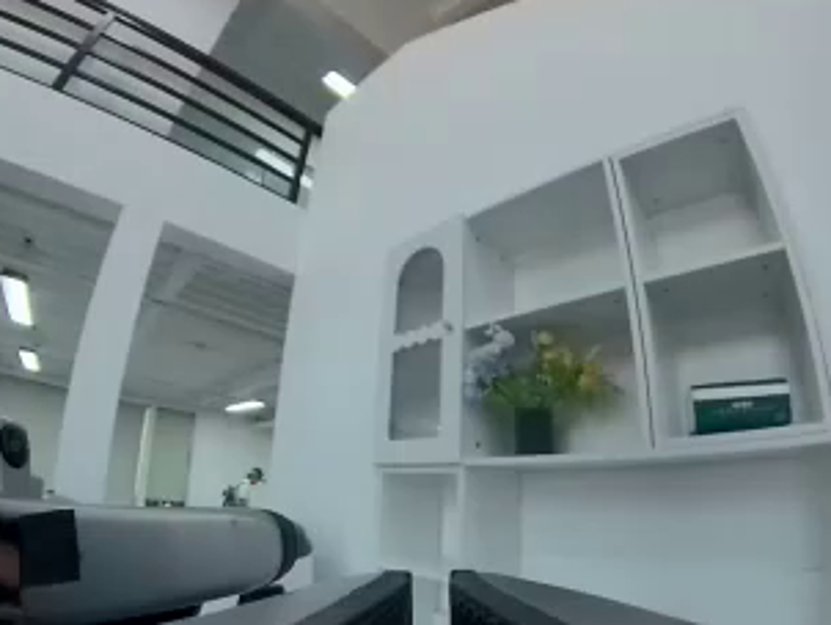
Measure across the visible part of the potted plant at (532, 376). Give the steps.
Actual size ≈ 26.6 cm
Endpoints: (488, 329), (565, 411)
Size in the image = √((565 - 488)² + (411 - 329)²) = 112 px
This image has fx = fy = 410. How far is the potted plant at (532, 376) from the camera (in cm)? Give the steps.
Distance = focal length · actual size / size in the image = 410 · 26.6 / 112 = 97.4 cm
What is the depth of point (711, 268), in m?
0.657
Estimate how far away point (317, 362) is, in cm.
199.2
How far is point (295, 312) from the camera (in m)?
2.288
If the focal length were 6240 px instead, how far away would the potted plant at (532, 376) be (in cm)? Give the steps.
Distance = focal length · actual size / size in the image = 6240 · 26.6 / 112 = 1482.0 cm
